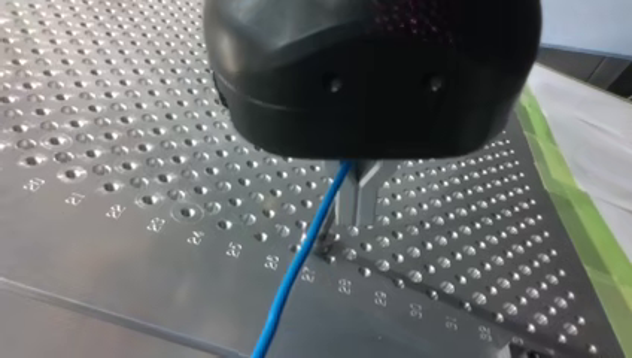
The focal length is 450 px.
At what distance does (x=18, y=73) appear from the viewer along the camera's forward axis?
0.281 meters

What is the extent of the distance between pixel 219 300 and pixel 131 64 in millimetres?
211

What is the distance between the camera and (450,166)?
0.376 metres

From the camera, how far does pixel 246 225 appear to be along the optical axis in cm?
24.5

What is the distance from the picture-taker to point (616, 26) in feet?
2.465

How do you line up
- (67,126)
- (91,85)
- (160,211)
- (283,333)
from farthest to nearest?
(91,85), (67,126), (160,211), (283,333)

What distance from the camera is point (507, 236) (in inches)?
12.66

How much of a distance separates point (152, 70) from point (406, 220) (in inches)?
8.43

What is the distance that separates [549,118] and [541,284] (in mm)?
332

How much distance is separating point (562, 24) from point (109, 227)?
0.833 m

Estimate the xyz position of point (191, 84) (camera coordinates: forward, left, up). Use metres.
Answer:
(0.338, 0.096, 0.081)

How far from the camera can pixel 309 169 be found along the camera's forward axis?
303 millimetres

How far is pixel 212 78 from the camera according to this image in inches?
14.02

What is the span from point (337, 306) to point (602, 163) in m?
0.438

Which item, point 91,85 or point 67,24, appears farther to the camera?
point 67,24

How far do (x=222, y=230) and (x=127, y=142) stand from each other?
83mm

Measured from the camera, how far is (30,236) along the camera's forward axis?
197 mm

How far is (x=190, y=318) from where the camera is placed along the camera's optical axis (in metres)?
0.192

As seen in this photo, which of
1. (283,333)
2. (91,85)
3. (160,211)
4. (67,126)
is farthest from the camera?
(91,85)

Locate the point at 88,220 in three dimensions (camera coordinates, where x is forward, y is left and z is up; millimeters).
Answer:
(214, 109, -13)

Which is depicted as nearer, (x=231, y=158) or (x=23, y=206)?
(x=23, y=206)

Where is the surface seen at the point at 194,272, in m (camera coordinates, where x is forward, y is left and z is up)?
(0.211, 0.059, -0.037)
